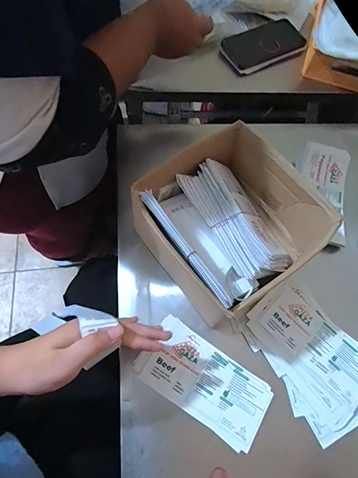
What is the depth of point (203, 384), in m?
0.39
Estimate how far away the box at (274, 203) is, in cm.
42.1
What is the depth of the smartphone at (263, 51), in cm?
65.1
